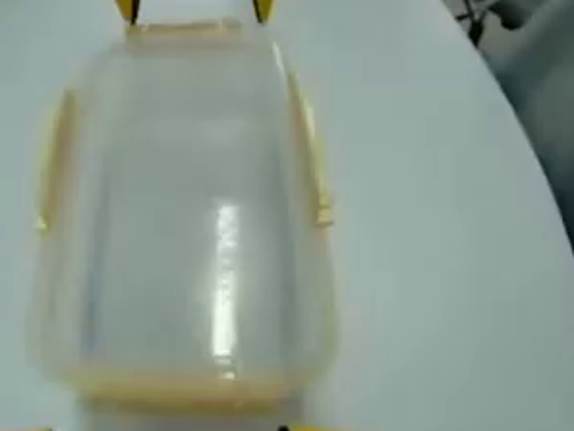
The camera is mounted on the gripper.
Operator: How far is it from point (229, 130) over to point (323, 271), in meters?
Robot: 0.108 meters.
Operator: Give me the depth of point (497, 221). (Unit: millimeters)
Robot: 257 millimeters.
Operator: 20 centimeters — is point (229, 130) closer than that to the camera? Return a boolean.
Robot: False
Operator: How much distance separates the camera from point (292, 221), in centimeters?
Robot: 23.4 centimeters.
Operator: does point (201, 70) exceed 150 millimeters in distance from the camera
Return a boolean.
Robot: True
